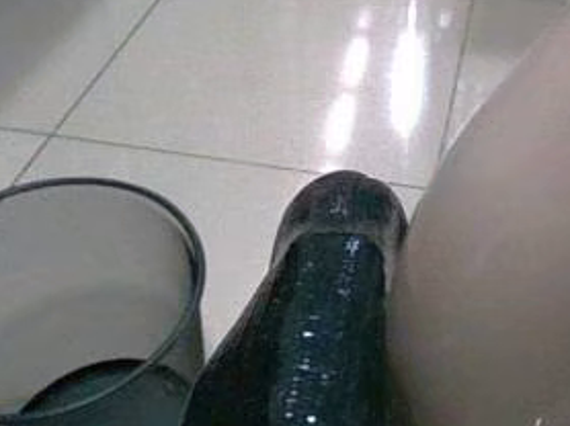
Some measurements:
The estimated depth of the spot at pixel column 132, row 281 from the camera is 78 centimeters.
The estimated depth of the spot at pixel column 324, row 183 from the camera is 10 centimeters.
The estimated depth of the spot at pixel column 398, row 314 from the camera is 7 centimeters.
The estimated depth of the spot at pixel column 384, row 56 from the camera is 121 centimeters.
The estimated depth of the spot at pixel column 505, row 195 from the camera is 6 centimeters.
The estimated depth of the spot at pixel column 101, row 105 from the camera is 117 centimeters.
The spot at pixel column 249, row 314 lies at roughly 7 centimeters from the camera.
